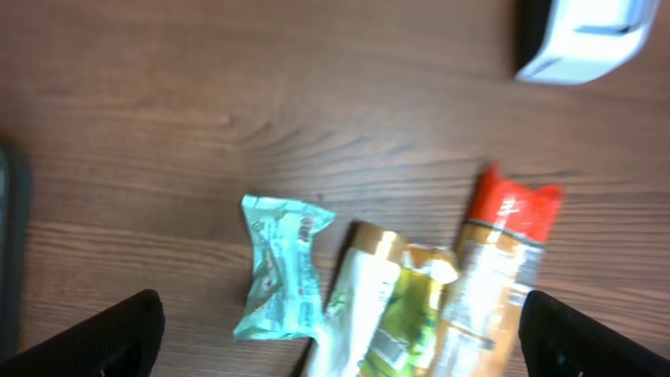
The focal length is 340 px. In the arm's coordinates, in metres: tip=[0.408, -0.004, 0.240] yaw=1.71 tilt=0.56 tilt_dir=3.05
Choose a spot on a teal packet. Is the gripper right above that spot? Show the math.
Teal packet: pixel (285, 220)
Going straight down, the gripper lands at: (301, 247)
Gap right in the image: about -0.014 m
Gap up in the image: about 0.023 m
Image right, in the arm's axes = (cos(yaw), sin(yaw)) = (cos(1.71), sin(1.71)) = (-0.139, 0.990)
Image up, in the arm's axes = (-sin(yaw), cos(yaw)) = (-0.990, -0.139)
Move = gap right * image right + gap up * image up = -0.014 * (-0.139, 0.990) + 0.023 * (-0.990, -0.139) = (-0.021, -0.017) m
Goal = tip + move = (0.408, -0.004) + (-0.021, -0.017) = (0.387, -0.021) m
Distance to move = sqrt((-0.021)^2 + (-0.017)^2) = 0.027 m
Lined up (within 0.02 m)? 0.027 >= 0.02, so no
